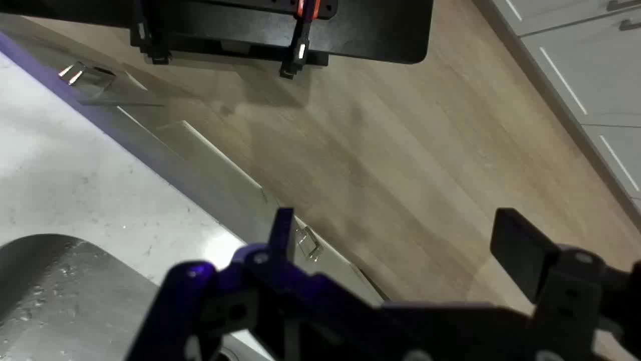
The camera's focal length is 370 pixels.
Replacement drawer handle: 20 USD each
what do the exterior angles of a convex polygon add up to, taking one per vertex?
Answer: They always add up to 360 degrees.
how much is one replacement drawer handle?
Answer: 20 USD
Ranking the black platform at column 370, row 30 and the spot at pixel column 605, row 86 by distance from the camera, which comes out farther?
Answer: the spot at pixel column 605, row 86
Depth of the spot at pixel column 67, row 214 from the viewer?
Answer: 36.5cm
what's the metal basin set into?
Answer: The white countertop
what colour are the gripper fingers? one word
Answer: Black
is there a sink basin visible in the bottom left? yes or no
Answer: Yes, there is
